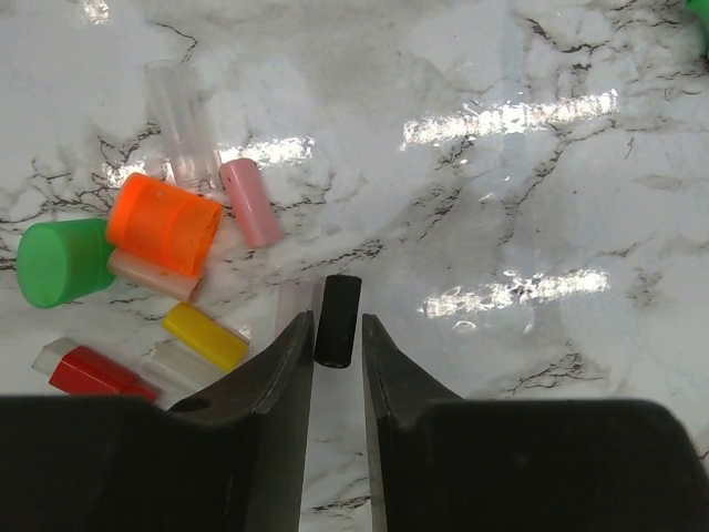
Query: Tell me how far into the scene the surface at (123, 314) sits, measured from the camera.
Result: around 16.0 centimeters
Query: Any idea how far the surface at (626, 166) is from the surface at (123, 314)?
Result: around 19.8 centimeters
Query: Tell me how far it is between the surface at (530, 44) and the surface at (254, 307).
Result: around 13.9 centimeters
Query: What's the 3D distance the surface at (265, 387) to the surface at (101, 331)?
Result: around 10.7 centimeters
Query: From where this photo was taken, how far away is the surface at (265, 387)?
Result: around 8.6 centimeters
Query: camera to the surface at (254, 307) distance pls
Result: around 16.3 centimeters
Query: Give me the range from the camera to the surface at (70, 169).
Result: around 15.1 centimeters
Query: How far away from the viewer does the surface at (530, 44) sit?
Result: around 15.5 centimeters
